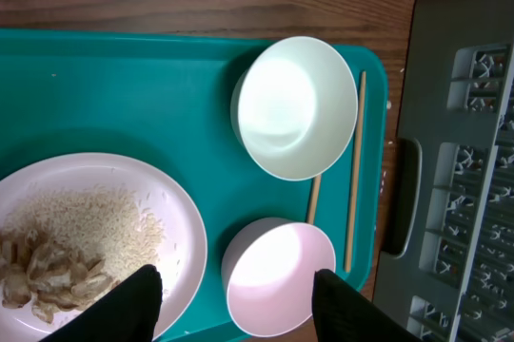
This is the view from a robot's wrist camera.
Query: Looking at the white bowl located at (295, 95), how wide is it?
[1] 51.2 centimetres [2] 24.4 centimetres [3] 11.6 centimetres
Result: [3]
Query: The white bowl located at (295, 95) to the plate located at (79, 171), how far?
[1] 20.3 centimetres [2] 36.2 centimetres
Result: [1]
